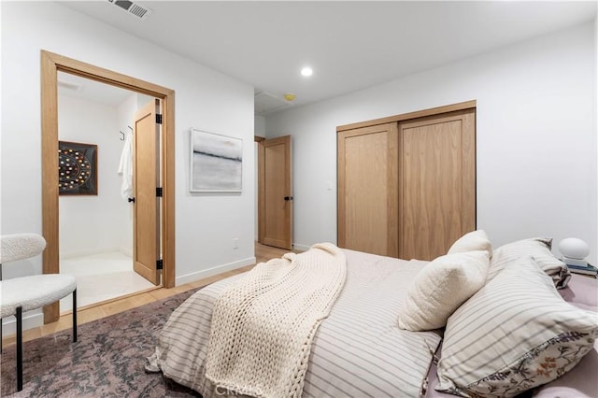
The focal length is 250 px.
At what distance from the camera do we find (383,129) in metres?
3.58

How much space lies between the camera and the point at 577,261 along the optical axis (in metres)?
1.86

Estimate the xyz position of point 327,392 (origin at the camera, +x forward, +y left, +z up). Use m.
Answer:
(0.87, -0.10, -0.66)

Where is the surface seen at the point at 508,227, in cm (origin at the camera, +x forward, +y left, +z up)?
(267, -220, -30)

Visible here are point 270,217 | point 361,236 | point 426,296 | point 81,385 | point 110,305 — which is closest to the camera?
point 426,296

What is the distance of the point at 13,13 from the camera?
187cm

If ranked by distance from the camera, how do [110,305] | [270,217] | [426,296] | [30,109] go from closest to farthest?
[426,296]
[30,109]
[110,305]
[270,217]

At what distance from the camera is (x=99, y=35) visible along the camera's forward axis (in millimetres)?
2264

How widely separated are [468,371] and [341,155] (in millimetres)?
3478

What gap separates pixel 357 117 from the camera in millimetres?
3812

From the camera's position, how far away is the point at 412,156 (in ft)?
11.1

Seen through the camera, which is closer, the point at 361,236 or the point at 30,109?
the point at 30,109

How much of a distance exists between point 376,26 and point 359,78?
1082mm

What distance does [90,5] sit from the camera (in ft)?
6.78

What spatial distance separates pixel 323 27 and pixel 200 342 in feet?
8.54

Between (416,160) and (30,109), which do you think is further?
(416,160)

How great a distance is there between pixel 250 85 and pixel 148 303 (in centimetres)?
293

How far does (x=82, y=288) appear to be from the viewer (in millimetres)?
2742

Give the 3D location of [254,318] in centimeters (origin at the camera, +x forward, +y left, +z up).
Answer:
(109, 19, -51)

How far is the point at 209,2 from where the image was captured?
203 centimetres

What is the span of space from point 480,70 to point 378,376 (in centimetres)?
332

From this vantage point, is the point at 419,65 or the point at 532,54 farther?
the point at 419,65

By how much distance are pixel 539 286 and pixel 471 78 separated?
9.34 feet
